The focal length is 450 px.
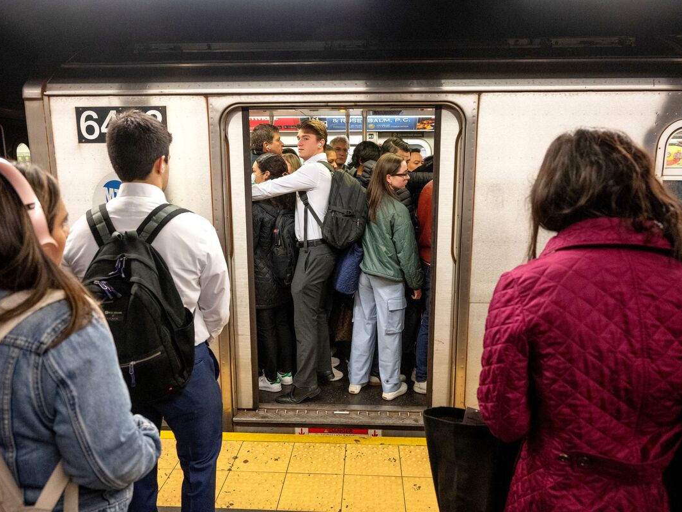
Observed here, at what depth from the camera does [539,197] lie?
1248 millimetres

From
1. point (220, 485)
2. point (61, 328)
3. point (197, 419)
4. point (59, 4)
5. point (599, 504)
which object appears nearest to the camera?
point (61, 328)

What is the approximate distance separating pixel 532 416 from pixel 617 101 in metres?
2.40

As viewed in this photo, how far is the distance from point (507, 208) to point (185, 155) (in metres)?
2.17

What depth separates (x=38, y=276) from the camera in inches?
39.8

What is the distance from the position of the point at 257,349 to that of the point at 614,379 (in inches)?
110

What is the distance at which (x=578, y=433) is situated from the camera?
118cm

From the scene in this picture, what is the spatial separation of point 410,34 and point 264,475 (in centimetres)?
356

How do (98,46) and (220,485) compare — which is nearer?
(220,485)

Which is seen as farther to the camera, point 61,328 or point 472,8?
point 472,8

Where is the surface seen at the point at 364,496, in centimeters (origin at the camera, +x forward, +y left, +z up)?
(270, -14, -143)

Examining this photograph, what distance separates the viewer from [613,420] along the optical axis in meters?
1.16

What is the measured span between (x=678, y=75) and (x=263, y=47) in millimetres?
2659

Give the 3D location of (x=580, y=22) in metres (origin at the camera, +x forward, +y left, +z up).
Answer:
(3.60, -1.89, 1.84)

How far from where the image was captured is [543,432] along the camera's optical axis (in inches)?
50.1

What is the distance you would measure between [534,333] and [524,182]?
2057 millimetres

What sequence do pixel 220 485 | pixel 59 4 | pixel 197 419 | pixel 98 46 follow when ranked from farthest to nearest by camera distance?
pixel 59 4
pixel 98 46
pixel 220 485
pixel 197 419

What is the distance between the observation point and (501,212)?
302 centimetres

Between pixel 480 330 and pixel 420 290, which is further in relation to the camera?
pixel 420 290

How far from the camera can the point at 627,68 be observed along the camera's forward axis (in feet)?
9.33

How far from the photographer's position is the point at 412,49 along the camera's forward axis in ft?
9.81

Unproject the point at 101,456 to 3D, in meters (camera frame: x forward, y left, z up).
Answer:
(1.07, 0.56, -0.47)

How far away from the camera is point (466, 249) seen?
121 inches
